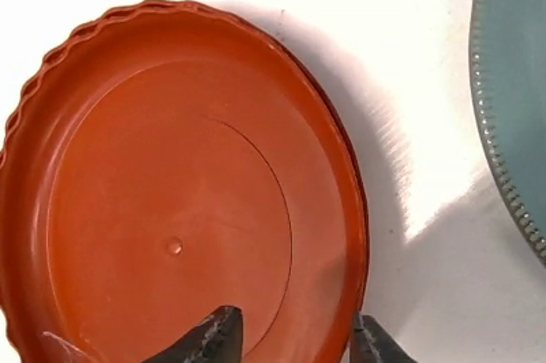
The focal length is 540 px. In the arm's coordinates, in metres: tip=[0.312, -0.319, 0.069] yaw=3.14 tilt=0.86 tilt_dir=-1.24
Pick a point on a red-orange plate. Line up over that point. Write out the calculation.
Red-orange plate: pixel (163, 217)
Going straight down, the gripper lands at: (343, 299)
Offset right in the picture ≈ -0.081 m
Offset up in the picture ≈ 0.029 m
Picture right, in the arm's axes = (cos(yaw), sin(yaw)) = (cos(3.14), sin(3.14)) = (-1.000, 0.002)
Picture up, in the arm's axes = (-sin(yaw), cos(yaw)) = (-0.002, -1.000)
Move = offset right × picture right + offset up × picture up = -0.081 × (-1.000, 0.002) + 0.029 × (-0.002, -1.000) = (0.081, -0.029) m
Goal = tip + move = (0.312, -0.319) + (0.081, -0.029) = (0.393, -0.348) m
Distance to move = √(0.081² + (-0.029)²) = 0.086 m
Already lined up (within 0.02 m)? 0.086 ≥ 0.02, so no
